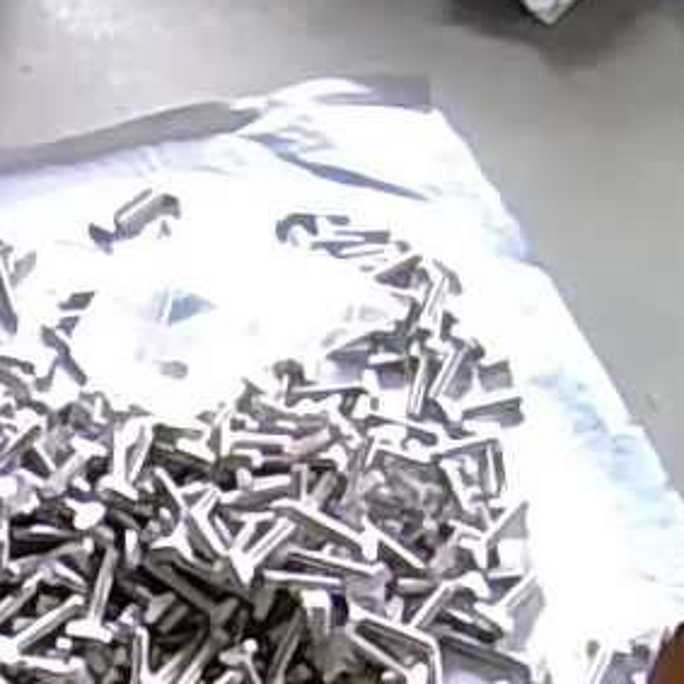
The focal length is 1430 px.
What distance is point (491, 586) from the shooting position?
807 mm

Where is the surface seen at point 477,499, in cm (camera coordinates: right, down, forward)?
(7.9, 9.2, 84.5)

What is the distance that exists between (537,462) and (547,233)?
0.723 feet

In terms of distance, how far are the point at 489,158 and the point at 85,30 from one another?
33.0 centimetres

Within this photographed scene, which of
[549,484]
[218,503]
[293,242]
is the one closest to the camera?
[218,503]

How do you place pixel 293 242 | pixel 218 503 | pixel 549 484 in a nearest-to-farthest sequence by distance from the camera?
1. pixel 218 503
2. pixel 549 484
3. pixel 293 242

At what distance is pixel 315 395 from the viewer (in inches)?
35.03

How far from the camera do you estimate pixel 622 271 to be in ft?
3.345

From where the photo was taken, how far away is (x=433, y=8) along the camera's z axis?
3.927ft

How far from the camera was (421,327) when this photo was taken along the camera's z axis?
0.928 meters

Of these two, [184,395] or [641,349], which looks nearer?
[184,395]

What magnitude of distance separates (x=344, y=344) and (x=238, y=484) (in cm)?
15.3

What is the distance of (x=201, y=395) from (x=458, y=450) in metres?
0.159

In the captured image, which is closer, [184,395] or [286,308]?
[184,395]

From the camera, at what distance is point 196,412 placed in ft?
2.735

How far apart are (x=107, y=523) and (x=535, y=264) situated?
38.0 cm

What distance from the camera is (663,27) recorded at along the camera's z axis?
1.190 m

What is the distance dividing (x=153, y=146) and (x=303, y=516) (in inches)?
14.54

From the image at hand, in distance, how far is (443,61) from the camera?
45.11 inches

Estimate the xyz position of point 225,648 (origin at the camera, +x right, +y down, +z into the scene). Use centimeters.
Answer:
(-5.9, 15.8, 72.6)

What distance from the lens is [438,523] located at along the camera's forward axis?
2.702 feet

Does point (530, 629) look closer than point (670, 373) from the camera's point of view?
Yes

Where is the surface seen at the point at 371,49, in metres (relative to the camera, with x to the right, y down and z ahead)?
(0.021, -0.227, 1.148)
